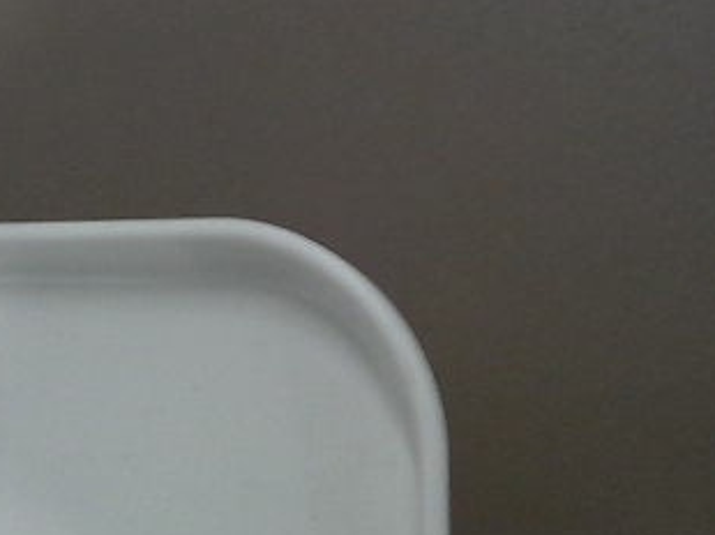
how far is pixel (616, 38) from pixel (605, 254) in real life
I need it in cm. -> about 5 centimetres
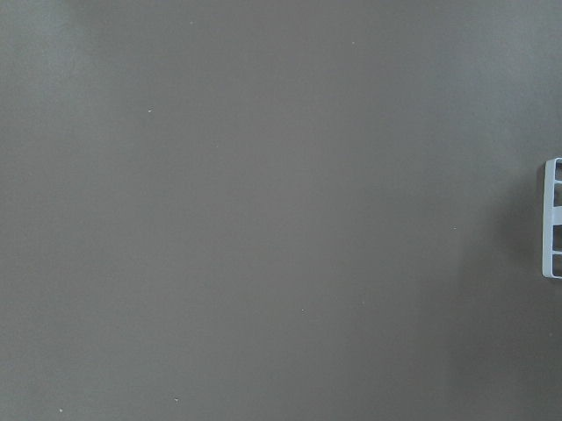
how far is pixel (486, 80) from pixel (515, 374) in real life
I need it in cm. -> about 32 centimetres
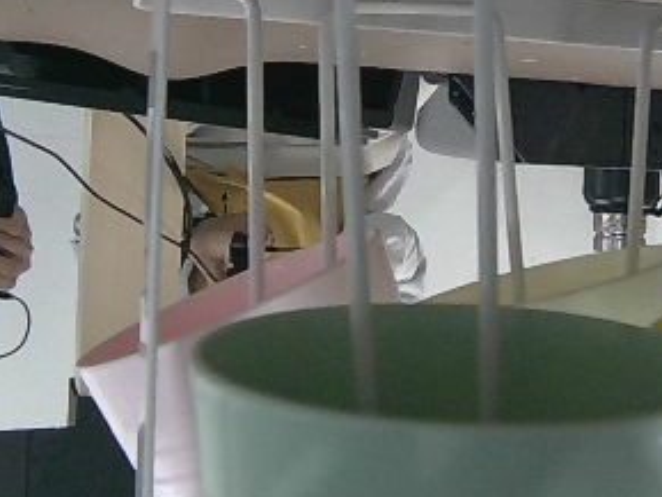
how far is pixel (266, 1) from pixel (585, 147) in real life
I need it in cm. -> about 36 centimetres
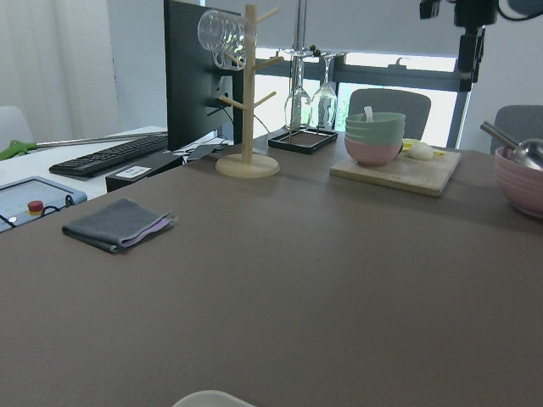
how far is pixel (193, 231) from pixel (475, 173) in real life
I need it in cm. -> about 70 centimetres
